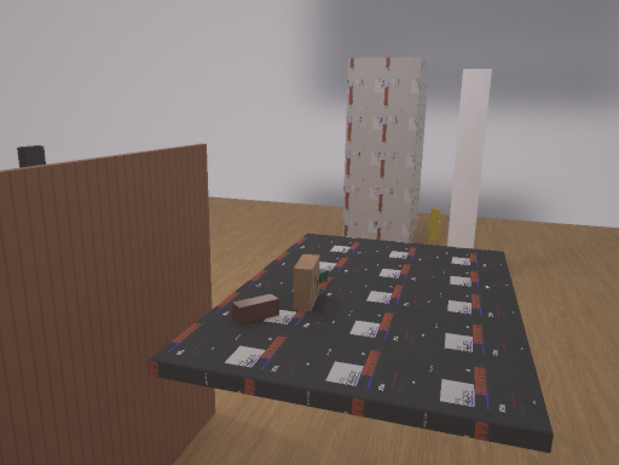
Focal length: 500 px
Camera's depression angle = 14 degrees
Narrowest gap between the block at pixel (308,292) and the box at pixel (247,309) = 0.037 meters
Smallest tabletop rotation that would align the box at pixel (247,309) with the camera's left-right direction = 34 degrees
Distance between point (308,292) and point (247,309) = 0.127 meters
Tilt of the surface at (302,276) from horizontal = 90 degrees
